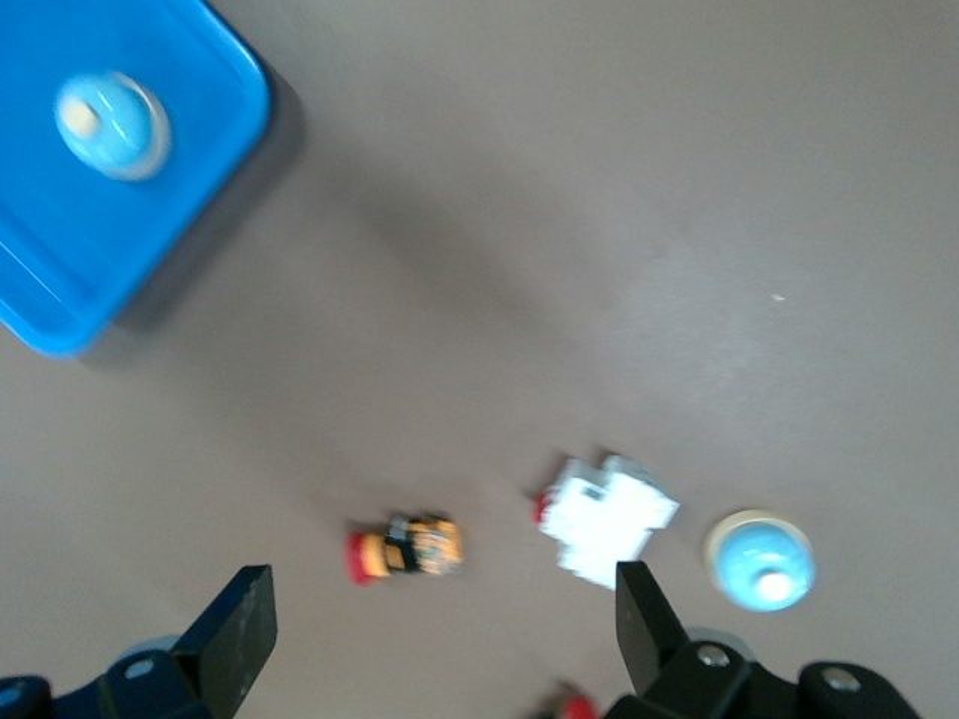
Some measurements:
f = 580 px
**Give the coordinates of the pale blue dome bell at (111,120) relative to where the fingertips meet when the gripper is closed, in cm, camera axes x right, y up, z backward.**
(-22.4, 21.2, -19.9)

